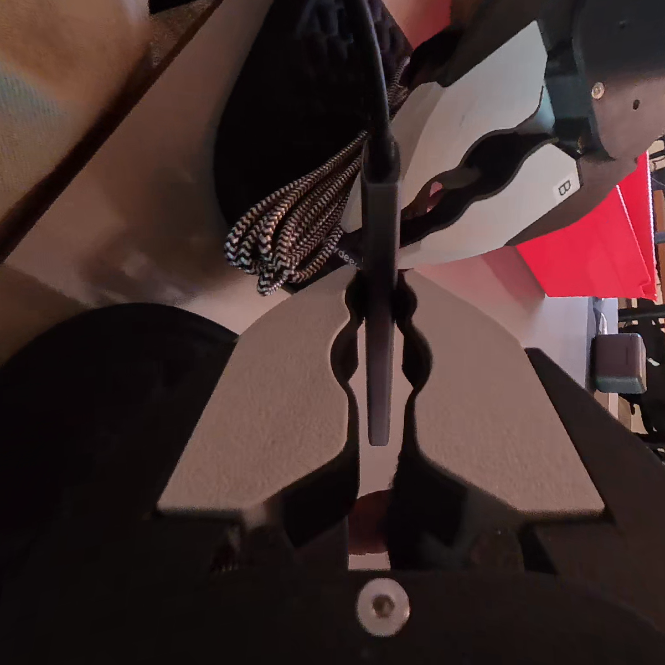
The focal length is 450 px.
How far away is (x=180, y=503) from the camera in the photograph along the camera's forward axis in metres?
0.070

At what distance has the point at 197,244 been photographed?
0.173 metres

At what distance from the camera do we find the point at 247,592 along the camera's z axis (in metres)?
0.055

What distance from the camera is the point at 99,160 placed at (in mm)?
150

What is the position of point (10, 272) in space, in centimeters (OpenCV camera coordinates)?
(-8.6, -1.7, 13.3)

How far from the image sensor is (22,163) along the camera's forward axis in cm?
13.1

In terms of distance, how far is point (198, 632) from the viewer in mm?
52

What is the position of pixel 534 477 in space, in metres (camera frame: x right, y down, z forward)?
(0.032, 0.022, 0.067)

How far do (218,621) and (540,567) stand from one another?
0.041 m

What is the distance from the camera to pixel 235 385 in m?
0.088

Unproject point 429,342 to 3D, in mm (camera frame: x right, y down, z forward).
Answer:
(22, 2, 94)

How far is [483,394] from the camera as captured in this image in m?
0.081

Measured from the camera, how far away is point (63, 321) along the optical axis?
0.136 metres
